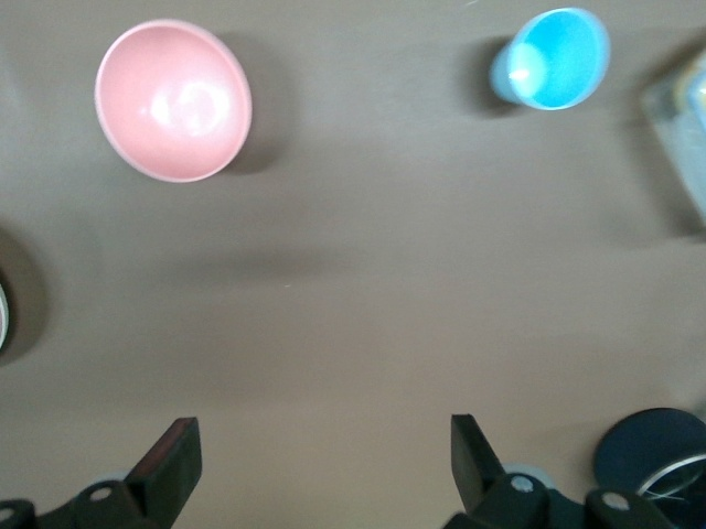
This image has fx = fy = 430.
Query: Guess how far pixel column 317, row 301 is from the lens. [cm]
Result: 49.9 centimeters
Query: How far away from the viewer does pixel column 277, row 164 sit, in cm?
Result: 45.3 centimeters
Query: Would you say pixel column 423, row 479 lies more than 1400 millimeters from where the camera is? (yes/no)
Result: no
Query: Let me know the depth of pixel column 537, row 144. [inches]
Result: 17.8 inches
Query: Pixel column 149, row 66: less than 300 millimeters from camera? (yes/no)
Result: no
